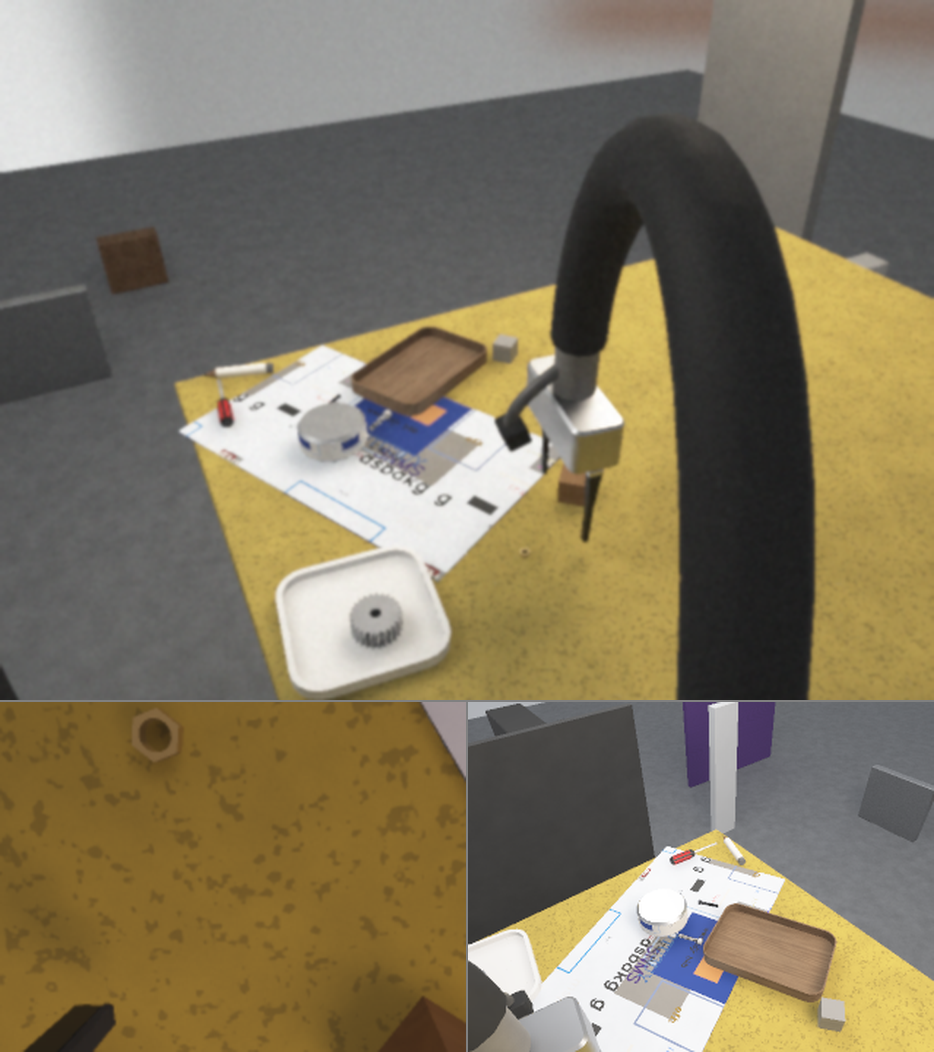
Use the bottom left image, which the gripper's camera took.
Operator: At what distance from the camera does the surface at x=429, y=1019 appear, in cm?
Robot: 12.2
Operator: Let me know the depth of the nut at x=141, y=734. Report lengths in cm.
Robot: 12.5
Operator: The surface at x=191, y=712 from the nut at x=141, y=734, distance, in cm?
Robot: 1.2
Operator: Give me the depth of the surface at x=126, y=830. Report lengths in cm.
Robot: 13.4
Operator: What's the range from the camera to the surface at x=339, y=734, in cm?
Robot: 12.2
